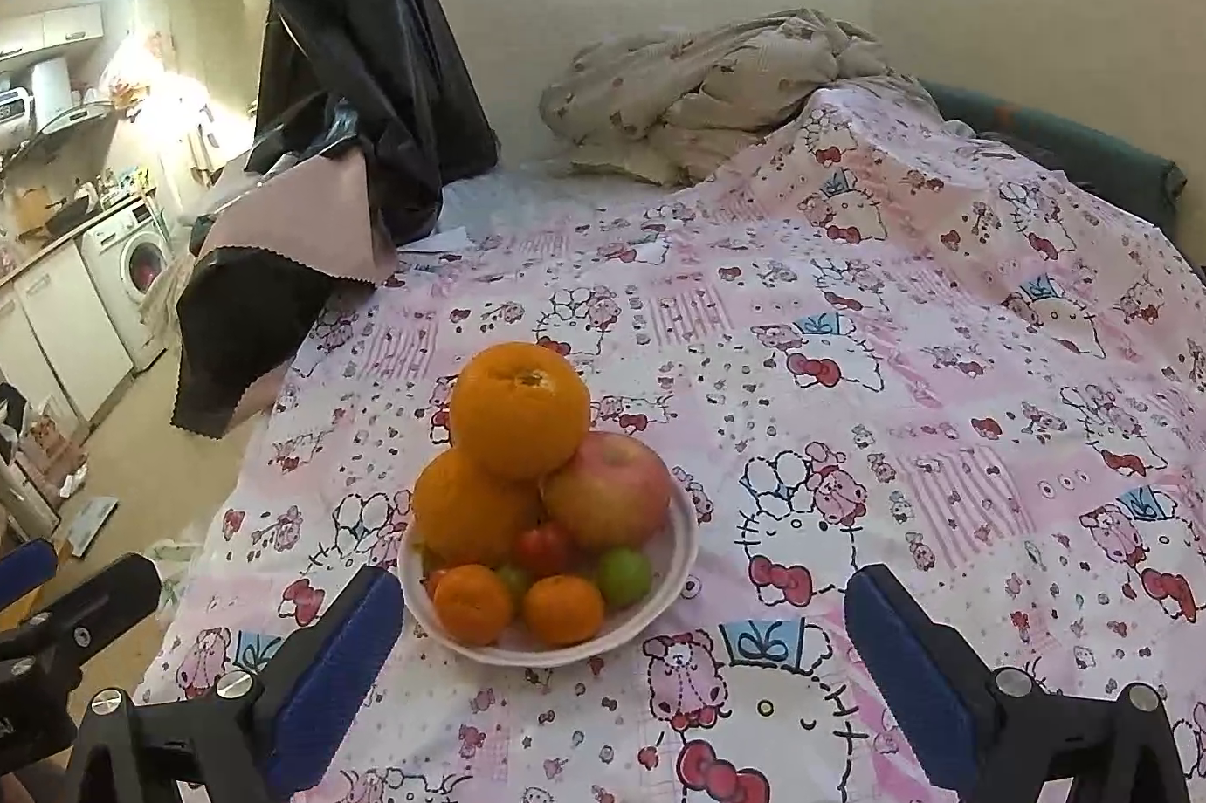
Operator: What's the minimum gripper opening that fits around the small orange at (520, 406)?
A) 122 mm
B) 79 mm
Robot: B
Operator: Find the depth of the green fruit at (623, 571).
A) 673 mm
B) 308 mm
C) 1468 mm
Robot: B
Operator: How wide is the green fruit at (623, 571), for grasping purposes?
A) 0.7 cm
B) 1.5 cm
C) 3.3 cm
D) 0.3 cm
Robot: C
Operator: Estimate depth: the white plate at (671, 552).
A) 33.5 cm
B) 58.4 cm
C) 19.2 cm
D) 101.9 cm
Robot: A
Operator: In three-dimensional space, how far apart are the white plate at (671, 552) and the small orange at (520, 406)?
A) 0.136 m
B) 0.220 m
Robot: A
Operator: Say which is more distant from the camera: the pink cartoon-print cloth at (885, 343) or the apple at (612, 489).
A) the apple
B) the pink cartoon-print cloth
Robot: B
